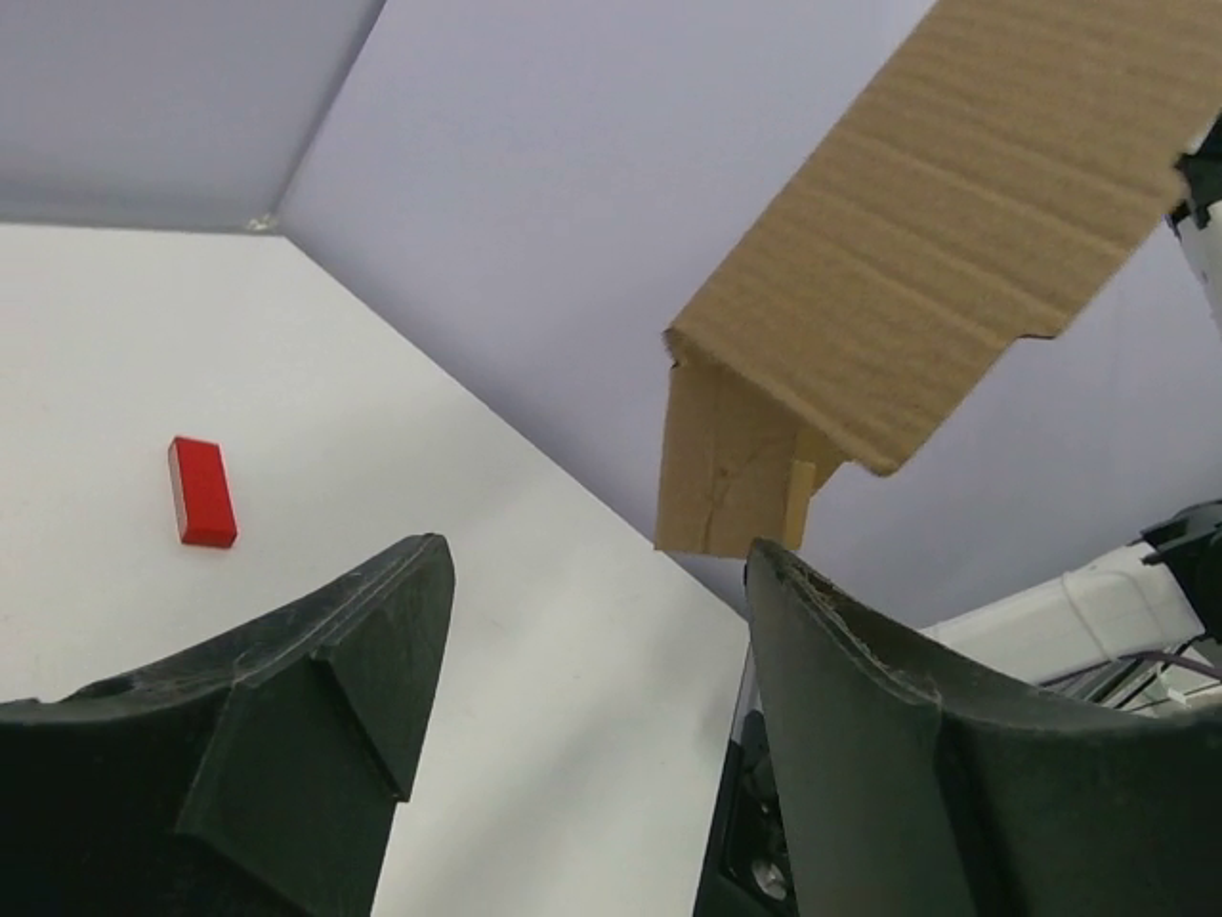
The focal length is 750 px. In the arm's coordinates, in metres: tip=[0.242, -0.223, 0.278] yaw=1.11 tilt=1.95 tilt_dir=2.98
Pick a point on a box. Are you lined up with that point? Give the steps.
Box: pixel (915, 230)
Where the gripper would land if lowered straight down: (596, 547)
Error right in the image ≈ 0.003 m
Error up in the image ≈ -0.012 m (as if seen from straight overhead; perspective puts the point's pixel above the landing spot)
Image right, in the arm's axes = (cos(yaw), sin(yaw)) = (cos(1.11), sin(1.11)) = (0.445, 0.896)
Image up, in the arm's axes = (-sin(yaw), cos(yaw)) = (-0.896, 0.445)
Move = error right × image right + error up × image up = 0.003 × (0.445, 0.896) + (-0.012) × (-0.896, 0.445) = (0.012, -0.003) m
Target = tip + move = (0.242, -0.223) + (0.012, -0.003) = (0.254, -0.226) m
Length of the move = √(0.012² + (-0.003)²) = 0.012 m
Lined up (within 0.02 m)? 0.012 < 0.02, so yes
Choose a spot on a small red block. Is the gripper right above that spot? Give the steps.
Small red block: pixel (201, 491)
Where the gripper would land if lowered straight down: (596, 547)
Error right in the image ≈ -0.136 m
Error up in the image ≈ 0.282 m
Image right, in the arm's axes = (cos(yaw), sin(yaw)) = (cos(1.11), sin(1.11)) = (0.445, 0.896)
Image up, in the arm's axes = (-sin(yaw), cos(yaw)) = (-0.896, 0.445)
Move = error right × image right + error up × image up = -0.136 × (0.445, 0.896) + 0.282 × (-0.896, 0.445) = (-0.313, 0.004) m
Target = tip + move = (0.242, -0.223) + (-0.313, 0.004) = (-0.071, -0.219) m
Length of the move = √((-0.313)² + 0.004²) = 0.313 m
Lined up (within 0.02 m)? 0.313 ≥ 0.02, so no
